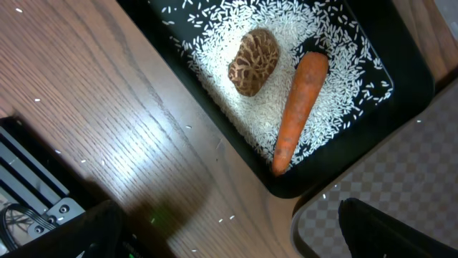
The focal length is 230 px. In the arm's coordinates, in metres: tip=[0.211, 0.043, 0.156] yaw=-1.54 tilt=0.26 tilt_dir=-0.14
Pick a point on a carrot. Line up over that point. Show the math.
Carrot: at (312, 68)
Spot straight below the gripper: (223, 130)
Offset right in the picture ≈ 0.084 m
Offset up in the picture ≈ 0.064 m
Picture right, in the arm's axes = (cos(yaw), sin(yaw)) = (cos(-1.54), sin(-1.54)) = (0.031, -1.000)
Picture up, in the arm's axes = (-sin(yaw), cos(yaw)) = (1.000, 0.031)
Move = offset right × picture right + offset up × picture up = 0.084 × (0.031, -1.000) + 0.064 × (1.000, 0.031) = (0.067, -0.082) m
Target = tip + move = (0.211, 0.043) + (0.067, -0.082) = (0.278, -0.039) m
Distance to move = √(0.067² + (-0.082)²) = 0.106 m
Lined up before the move (within 0.02 m)? 0.106 ≥ 0.02, so no
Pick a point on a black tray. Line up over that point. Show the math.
Black tray: at (310, 175)
Spot straight below the gripper: (223, 130)
Offset right in the picture ≈ 0.098 m
Offset up in the picture ≈ -0.051 m
Picture right, in the arm's axes = (cos(yaw), sin(yaw)) = (cos(-1.54), sin(-1.54)) = (0.031, -1.000)
Picture up, in the arm's axes = (-sin(yaw), cos(yaw)) = (1.000, 0.031)
Move = offset right × picture right + offset up × picture up = 0.098 × (0.031, -1.000) + (-0.051) × (1.000, 0.031) = (-0.048, -0.100) m
Target = tip + move = (0.211, 0.043) + (-0.048, -0.100) = (0.163, -0.057) m
Distance to move = √((-0.048)² + (-0.100)²) = 0.111 m
Lined up before the move (within 0.02 m)? 0.111 ≥ 0.02, so no
